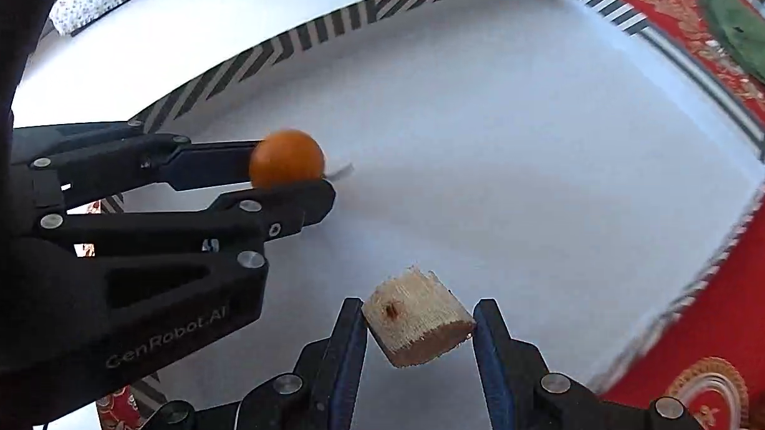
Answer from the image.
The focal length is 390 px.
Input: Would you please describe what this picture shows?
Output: Two black robotic grippers are over a white surface with a striped border, one holding a small orange ball-like object and the other a rough beige chunk.
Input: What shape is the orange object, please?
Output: Round, like a ball
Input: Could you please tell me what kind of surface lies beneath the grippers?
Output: A plain white surface with a striped border
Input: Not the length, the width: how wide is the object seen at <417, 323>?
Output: Around 0.026 m
